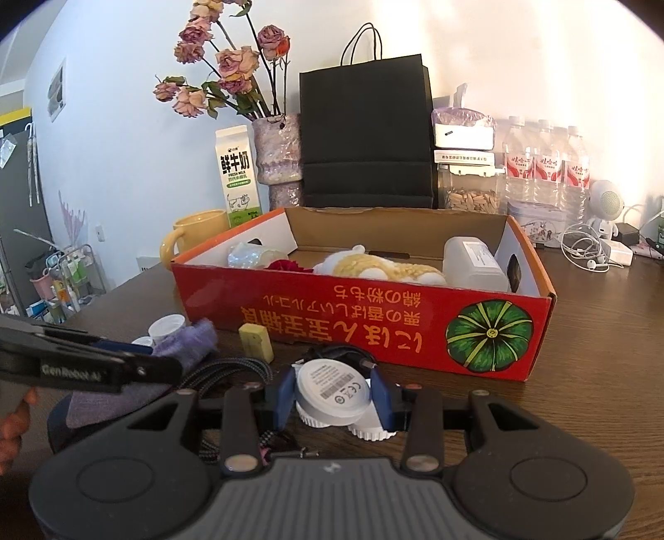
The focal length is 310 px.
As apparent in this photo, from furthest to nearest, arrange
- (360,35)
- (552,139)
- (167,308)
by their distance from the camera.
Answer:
(360,35) > (552,139) > (167,308)

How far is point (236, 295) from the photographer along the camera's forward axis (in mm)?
257

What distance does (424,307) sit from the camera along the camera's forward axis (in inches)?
7.60

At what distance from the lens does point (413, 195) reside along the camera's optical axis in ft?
1.70

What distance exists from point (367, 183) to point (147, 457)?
565 mm

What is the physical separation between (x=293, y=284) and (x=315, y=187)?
1.405 feet

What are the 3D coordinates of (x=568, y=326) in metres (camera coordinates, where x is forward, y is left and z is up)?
(0.242, -0.234, -0.026)

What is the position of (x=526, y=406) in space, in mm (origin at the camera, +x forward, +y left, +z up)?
(172, -132, -72)

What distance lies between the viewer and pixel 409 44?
0.46 metres

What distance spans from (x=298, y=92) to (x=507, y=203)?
1.719 feet

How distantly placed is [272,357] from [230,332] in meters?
0.07

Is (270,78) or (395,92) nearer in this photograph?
(395,92)

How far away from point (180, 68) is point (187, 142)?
10.60 inches

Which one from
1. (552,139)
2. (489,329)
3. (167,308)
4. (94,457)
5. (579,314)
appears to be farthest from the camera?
(552,139)

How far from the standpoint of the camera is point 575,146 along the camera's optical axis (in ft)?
1.31

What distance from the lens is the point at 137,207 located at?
1.05 metres

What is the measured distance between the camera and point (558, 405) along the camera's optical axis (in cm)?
16.5

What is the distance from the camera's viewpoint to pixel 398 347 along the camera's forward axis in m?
0.22

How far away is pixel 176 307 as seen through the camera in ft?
1.16

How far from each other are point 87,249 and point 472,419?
199.8 cm

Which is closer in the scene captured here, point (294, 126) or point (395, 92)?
point (395, 92)

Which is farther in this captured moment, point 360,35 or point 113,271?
point 113,271

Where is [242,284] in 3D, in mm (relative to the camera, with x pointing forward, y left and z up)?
(247, 74, 12)
